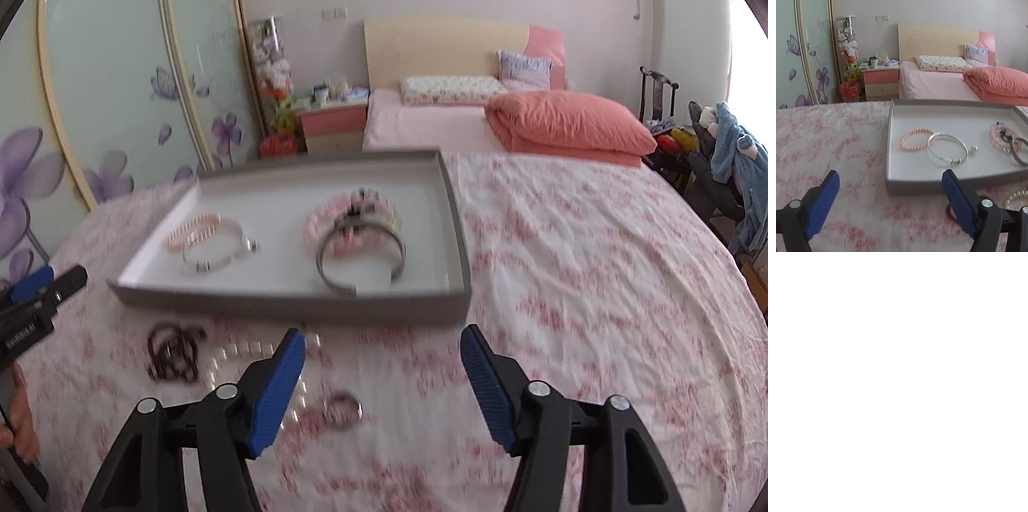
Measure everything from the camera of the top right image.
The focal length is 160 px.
The distance separating the grey tray @ (926, 186) and the nightstand @ (881, 81) is roughly 183.4cm.
The distance separating the point at (892, 106) and the bed @ (942, 83) is roughly 118.9cm.
The distance separating the cloth-covered table @ (790, 157) and the grey cuff @ (1022, 154) is roughly 44.3cm.
The distance separating the point at (934, 35) and the point at (876, 149) is roughly 209.0cm.
The distance separating the point at (830, 79) and the point at (831, 139) is roughly 179.5cm.
The distance separating the point at (843, 51) and the point at (1005, 190) is roughly 210.2cm.
Looking through the camera, the point at (1005, 190) is about 18.0cm away.
